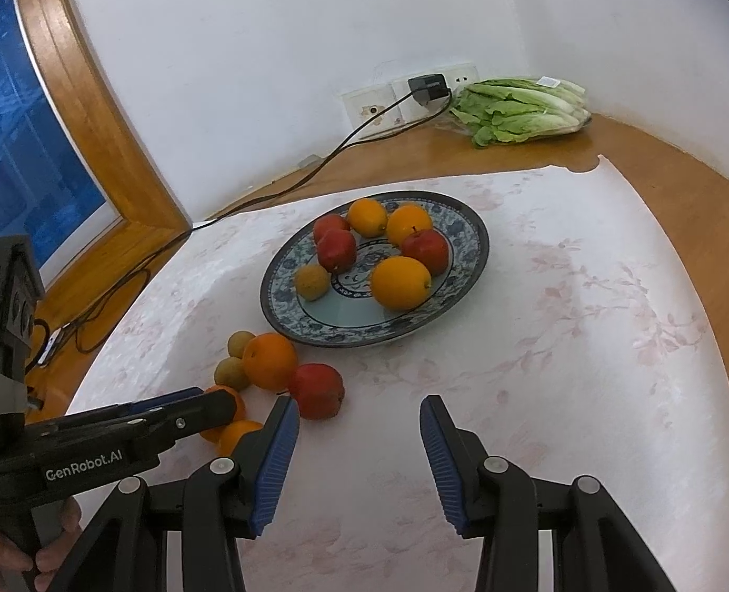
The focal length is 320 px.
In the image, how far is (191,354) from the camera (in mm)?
250

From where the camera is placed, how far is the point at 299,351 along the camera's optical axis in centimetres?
21.3

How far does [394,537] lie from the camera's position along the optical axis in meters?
0.12

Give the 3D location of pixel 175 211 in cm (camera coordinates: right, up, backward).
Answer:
(-32.5, 15.2, -47.9)

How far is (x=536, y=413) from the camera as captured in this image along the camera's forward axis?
0.14 meters

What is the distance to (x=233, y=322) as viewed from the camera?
0.26m

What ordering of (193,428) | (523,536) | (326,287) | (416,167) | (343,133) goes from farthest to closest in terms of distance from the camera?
(343,133)
(416,167)
(326,287)
(193,428)
(523,536)

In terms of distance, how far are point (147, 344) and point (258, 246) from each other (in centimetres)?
16.5

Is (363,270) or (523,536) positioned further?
(363,270)

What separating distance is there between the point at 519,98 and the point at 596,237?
0.899ft

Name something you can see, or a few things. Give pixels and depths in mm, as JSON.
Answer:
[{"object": "apple", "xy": [315, 389], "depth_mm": 158}]

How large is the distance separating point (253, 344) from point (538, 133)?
415 millimetres

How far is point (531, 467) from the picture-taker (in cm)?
11.8

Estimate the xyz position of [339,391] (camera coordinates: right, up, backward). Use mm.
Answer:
(-13, -50, -165)

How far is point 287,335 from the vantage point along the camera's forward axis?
0.650 ft

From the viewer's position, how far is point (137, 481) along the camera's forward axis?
0.06 meters

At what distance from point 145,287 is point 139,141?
0.24 m

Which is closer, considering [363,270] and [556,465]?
[556,465]
